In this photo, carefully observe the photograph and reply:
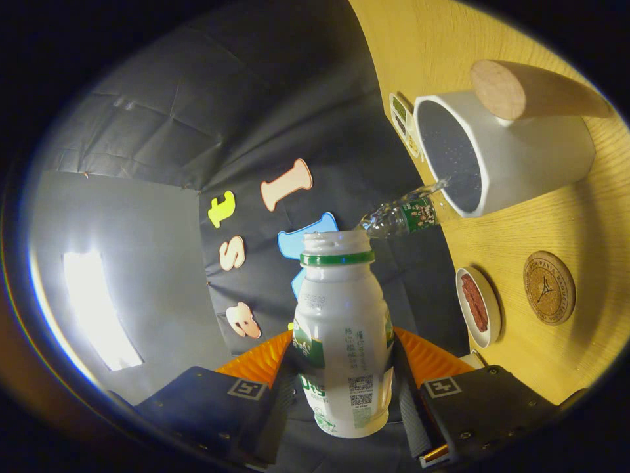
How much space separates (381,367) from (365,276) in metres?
0.06

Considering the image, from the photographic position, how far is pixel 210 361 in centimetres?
117.8

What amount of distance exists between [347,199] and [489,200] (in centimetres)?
71.6

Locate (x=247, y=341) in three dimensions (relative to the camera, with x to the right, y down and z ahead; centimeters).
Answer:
(-39.6, 64.3, 100.5)

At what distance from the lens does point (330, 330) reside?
0.09 m

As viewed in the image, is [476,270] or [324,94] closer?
[476,270]

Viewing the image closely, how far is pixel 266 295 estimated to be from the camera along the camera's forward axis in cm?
94.0

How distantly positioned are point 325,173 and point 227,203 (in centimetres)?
60.6

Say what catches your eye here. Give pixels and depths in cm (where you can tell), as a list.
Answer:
- white cup (513,157)
- wooden table (592,217)
- clear plastic bottle (405,215)
- wooden handle (526,89)
- round cork coaster (549,288)
- small white dish (477,305): 26.0 cm

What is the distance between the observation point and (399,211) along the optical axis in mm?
321

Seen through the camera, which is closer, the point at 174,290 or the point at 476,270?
the point at 476,270

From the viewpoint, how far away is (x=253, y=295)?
98.2 cm

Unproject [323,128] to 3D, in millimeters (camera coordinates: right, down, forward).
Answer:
(19, -525, 809)

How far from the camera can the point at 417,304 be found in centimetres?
61.3

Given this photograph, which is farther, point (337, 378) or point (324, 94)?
point (324, 94)

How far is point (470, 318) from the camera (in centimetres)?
30.2

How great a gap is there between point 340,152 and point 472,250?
0.68m

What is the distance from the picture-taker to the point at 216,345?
1.15 m
